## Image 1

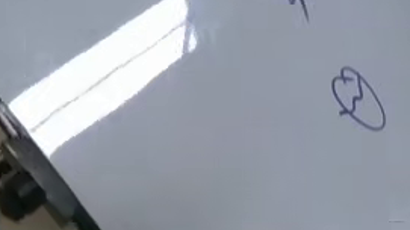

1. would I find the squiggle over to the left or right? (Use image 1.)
right
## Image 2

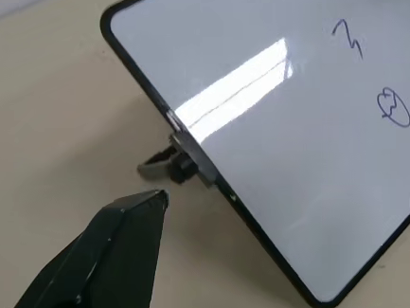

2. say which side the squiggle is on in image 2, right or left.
right
